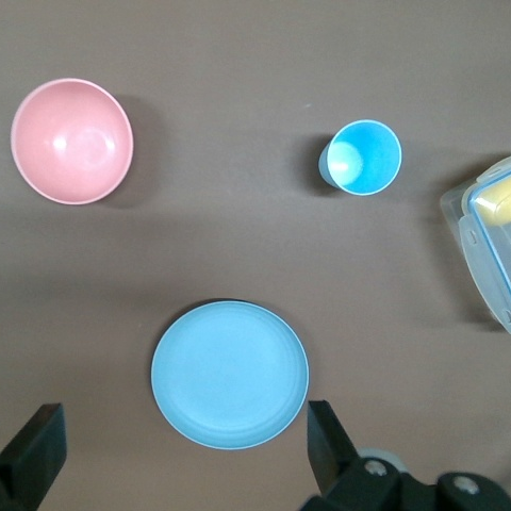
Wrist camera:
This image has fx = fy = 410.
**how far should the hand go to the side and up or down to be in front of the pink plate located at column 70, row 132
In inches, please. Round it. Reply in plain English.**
6 in to the left and 7 in up to line up with the pink plate located at column 70, row 132.

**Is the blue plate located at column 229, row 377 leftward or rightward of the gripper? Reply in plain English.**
It's right for the blue plate located at column 229, row 377.

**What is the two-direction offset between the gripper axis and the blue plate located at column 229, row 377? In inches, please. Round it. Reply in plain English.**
To line the gripper up with the blue plate located at column 229, row 377 in its own frame, it should move 1 in to the right and 6 in down.

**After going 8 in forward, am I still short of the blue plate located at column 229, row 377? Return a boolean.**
True

